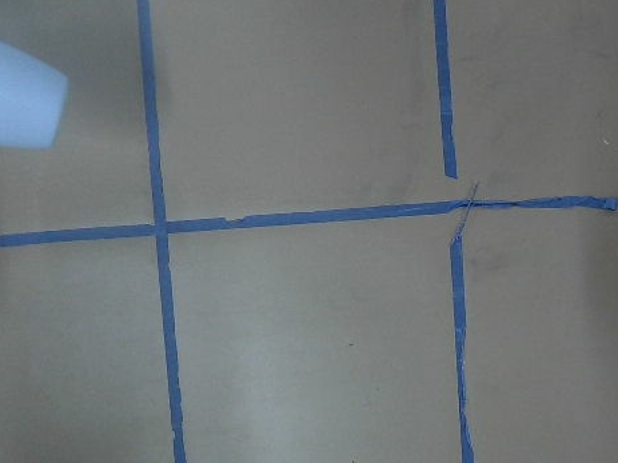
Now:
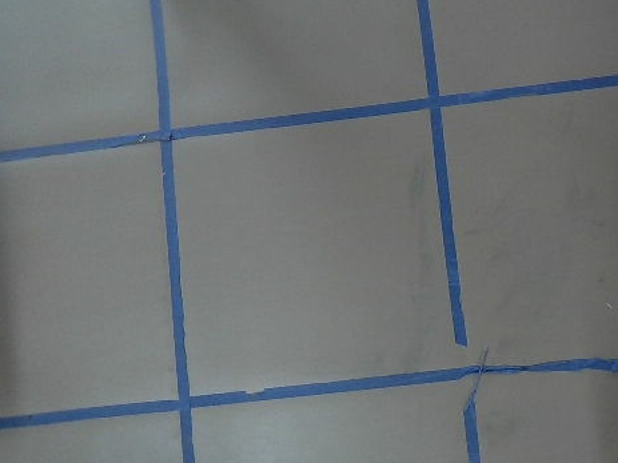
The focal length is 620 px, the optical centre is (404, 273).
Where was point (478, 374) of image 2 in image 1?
[467, 208]
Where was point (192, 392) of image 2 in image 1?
[169, 218]
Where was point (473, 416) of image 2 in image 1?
[459, 251]
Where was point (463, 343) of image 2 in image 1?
[453, 176]
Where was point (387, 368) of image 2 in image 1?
[373, 199]
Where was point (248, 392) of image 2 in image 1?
[228, 219]
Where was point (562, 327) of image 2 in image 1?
[556, 163]
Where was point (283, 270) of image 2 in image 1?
[266, 91]
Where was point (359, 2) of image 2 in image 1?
out of view
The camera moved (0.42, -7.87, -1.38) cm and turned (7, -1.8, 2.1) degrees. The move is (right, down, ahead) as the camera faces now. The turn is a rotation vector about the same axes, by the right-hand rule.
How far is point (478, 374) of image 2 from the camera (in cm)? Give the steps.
Match in image 1: (467, 208)
Lens distortion: small
Corrected for the turn = (467, 208) rotated by (-7, 1.8, -2.1) degrees = (485, 281)
Shift in y = 281 − 374 = -93 px
Pixels from centre = 281 − 273 = 8 px
Depth = (focal length × move down − pixels from centre × move ahead) ÷ shift = (620 × (-7.87) − 8 × (-1.38)) ÷ (-93) = (-4879.4 − (-11.04)) ÷ (-93) = -4868.36 ÷ (-93) = 52.3 cm
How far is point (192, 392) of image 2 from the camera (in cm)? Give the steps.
Match in image 1: (169, 218)
Lens distortion: small
Corrected for the turn = (169, 218) rotated by (-7, 1.8, -2.1) degrees = (191, 302)
Shift in y = 302 − 392 = -90 px
Pixels from centre = 302 − 273 = 29 px
Depth = (focal length × move down − pixels from centre × move ahead) ÷ shift = (620 × (-7.87) − 29 × (-1.38)) ÷ (-90) = (-4879.4 − (-40.02)) ÷ (-90) = -4839.38 ÷ (-90) = 53.8 cm
